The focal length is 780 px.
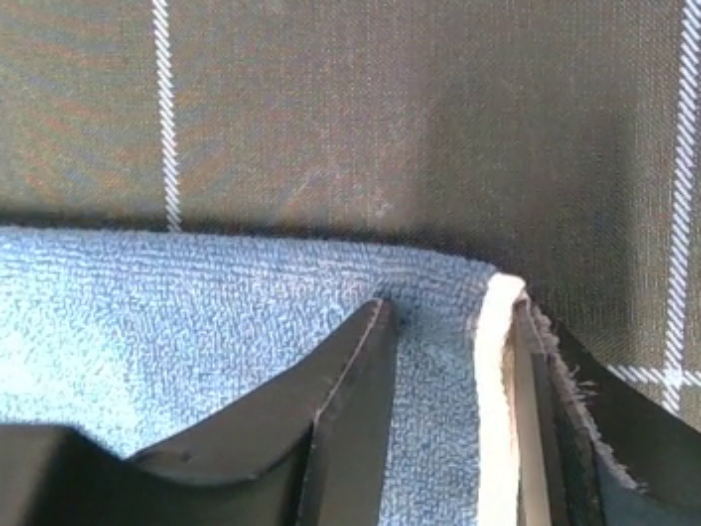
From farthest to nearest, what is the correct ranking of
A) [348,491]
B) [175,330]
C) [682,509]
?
[175,330]
[348,491]
[682,509]

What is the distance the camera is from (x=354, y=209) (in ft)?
0.52

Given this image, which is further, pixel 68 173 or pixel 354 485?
pixel 68 173

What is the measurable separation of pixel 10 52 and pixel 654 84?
0.14 meters

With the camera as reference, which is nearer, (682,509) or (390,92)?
(682,509)

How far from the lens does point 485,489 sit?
152 millimetres

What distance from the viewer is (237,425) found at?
8.7 centimetres

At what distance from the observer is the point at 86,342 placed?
0.18 metres

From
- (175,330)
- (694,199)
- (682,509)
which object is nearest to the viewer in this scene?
(682,509)

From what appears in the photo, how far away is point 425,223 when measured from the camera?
15.3cm

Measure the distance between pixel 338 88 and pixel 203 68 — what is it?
0.097 feet

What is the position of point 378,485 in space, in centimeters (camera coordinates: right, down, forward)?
(0.5, 3.4, 12.3)

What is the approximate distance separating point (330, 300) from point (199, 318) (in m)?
0.03

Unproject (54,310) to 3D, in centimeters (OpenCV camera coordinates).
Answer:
(-6.3, 1.0, 17.8)

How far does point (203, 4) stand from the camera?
0.16m

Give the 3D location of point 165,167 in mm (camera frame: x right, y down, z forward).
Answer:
(-38, -20, 171)

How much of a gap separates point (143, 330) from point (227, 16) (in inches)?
2.65

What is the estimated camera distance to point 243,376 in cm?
16.7

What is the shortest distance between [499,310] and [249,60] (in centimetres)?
7.1

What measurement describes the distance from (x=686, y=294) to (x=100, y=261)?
0.392ft

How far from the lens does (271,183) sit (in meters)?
0.16

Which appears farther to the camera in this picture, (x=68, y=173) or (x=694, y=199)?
(x=68, y=173)

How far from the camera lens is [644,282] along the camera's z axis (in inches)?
5.51
